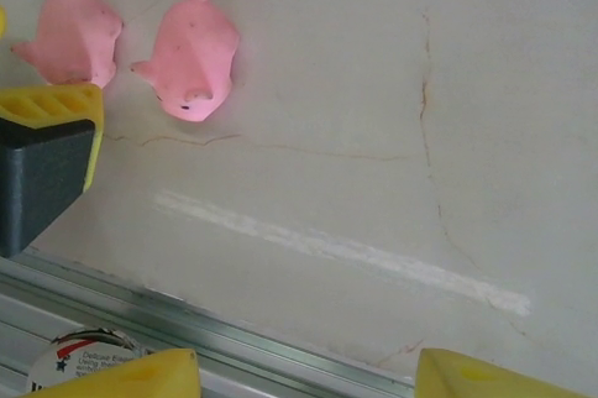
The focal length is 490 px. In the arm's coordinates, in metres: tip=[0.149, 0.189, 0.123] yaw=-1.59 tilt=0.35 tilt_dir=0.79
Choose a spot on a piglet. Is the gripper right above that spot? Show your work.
Piglet: at (187, 71)
Going straight down, the gripper lands at: (376, 222)
Offset right in the picture ≈ -0.069 m
Offset up in the picture ≈ 0.060 m
Picture right, in the arm's axes = (cos(yaw), sin(yaw)) = (cos(-1.59), sin(-1.59)) = (-0.019, -1.000)
Picture up, in the arm's axes = (-sin(yaw), cos(yaw)) = (1.000, -0.019)
Move = offset right × picture right + offset up × picture up = -0.069 × (-0.019, -1.000) + 0.060 × (1.000, -0.019) = (0.061, 0.068) m
Target = tip + move = (0.149, 0.189) + (0.061, 0.068) = (0.210, 0.257) m
Length of the move = √(0.061² + 0.068²) = 0.091 m
Lined up (within 0.02 m)? 0.091 ≥ 0.02, so no
